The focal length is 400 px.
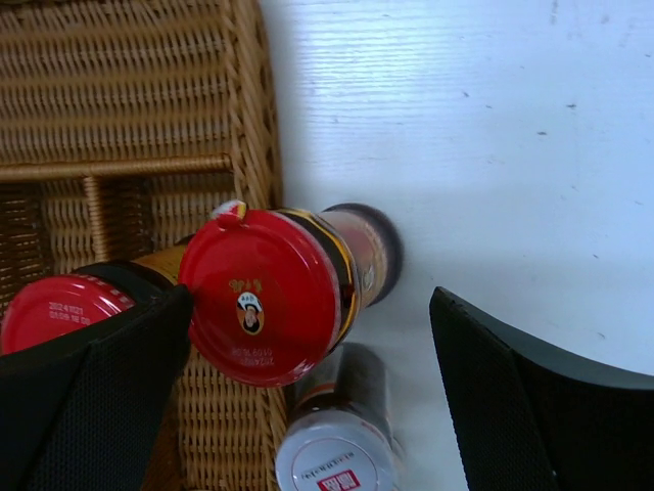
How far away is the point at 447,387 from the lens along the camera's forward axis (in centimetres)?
13.0

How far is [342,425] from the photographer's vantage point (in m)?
0.20

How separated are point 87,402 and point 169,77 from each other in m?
0.23

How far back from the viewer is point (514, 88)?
0.24 m

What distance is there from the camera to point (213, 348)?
0.500ft

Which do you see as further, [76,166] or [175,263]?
[76,166]

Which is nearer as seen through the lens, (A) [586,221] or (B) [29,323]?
(B) [29,323]

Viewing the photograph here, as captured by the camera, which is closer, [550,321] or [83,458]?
[83,458]

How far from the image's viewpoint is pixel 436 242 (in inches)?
10.42

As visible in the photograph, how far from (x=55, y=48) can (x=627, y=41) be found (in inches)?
14.01

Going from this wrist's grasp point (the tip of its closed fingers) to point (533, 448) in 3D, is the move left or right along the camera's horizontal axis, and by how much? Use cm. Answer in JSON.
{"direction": "right", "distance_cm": 4.5}

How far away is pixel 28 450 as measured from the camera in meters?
0.07

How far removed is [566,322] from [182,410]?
28.6 cm

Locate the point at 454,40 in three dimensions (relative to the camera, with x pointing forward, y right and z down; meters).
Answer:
(0.238, 0.076, -0.127)

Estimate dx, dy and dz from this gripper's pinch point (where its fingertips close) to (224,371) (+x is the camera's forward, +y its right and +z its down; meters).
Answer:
(0.004, -0.033, 0.030)

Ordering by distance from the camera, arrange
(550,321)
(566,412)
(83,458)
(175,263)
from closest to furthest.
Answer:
(566,412)
(83,458)
(175,263)
(550,321)

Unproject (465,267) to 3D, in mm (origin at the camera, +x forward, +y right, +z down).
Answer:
(265, 92, 10)

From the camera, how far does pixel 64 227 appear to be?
29.3 cm

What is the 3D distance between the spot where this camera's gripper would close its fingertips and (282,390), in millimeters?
110

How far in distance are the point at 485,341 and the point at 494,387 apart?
1.1 cm

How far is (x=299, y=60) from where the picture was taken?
25.2 cm

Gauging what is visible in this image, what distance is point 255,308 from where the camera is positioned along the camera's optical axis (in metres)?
0.14

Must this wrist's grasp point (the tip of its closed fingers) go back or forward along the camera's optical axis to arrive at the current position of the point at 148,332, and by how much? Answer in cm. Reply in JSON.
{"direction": "back", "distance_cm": 3.5}

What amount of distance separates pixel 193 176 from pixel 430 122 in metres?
0.16

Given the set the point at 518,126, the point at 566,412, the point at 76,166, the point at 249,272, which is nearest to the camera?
the point at 566,412

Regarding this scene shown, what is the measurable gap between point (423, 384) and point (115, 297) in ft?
0.71

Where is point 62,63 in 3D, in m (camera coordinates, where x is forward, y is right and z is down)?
(0.265, -0.177, -0.126)
